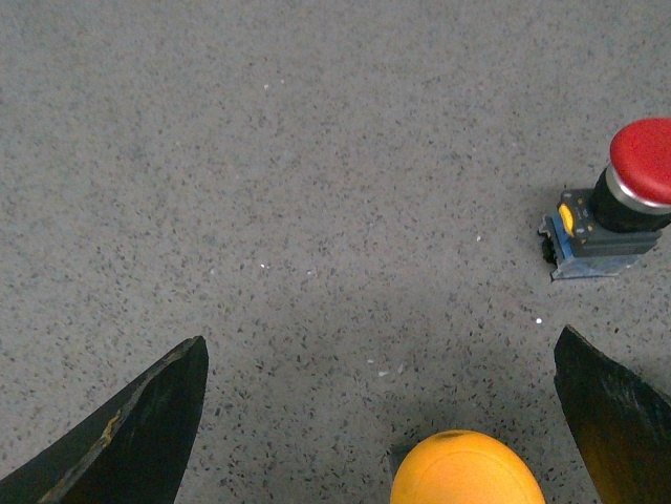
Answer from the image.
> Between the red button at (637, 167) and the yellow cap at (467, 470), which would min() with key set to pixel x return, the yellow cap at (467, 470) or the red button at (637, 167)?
The yellow cap
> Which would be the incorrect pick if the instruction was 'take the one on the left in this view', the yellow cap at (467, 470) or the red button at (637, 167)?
The red button
